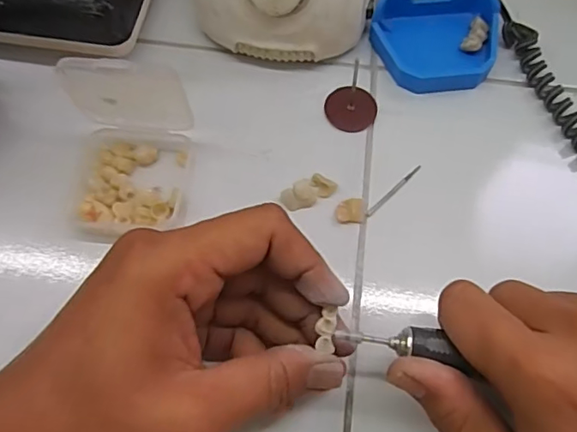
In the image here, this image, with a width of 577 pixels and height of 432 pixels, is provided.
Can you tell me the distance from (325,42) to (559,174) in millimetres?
161

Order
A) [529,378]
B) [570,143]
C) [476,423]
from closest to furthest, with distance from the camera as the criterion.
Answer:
[529,378]
[476,423]
[570,143]

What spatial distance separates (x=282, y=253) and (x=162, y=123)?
0.365ft

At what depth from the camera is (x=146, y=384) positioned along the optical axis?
0.197m

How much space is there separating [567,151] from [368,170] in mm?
119

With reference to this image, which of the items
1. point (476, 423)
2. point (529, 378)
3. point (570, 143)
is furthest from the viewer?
point (570, 143)

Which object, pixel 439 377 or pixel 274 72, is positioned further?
pixel 274 72

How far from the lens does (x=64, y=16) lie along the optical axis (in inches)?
11.04

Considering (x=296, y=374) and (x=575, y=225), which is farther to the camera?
(x=575, y=225)

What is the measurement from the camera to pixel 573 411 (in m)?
0.182

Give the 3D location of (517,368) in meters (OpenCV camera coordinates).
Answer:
(0.083, 0.055, 0.190)

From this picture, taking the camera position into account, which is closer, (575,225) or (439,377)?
(439,377)

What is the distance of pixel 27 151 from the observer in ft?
1.155

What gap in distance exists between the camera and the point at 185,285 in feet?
0.666

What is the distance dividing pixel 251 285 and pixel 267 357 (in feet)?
0.103

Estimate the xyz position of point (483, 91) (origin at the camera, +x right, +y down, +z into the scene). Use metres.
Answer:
(0.122, -0.078, 0.315)

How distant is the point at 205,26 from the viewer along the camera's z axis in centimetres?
31.2

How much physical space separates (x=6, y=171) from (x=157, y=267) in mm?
205

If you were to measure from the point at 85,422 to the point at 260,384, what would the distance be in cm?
6.1

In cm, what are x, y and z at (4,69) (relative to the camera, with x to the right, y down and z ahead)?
(-16.6, -8.8, 32.6)

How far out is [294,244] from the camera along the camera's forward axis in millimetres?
217

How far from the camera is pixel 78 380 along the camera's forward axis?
195mm

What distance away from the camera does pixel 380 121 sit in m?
0.309
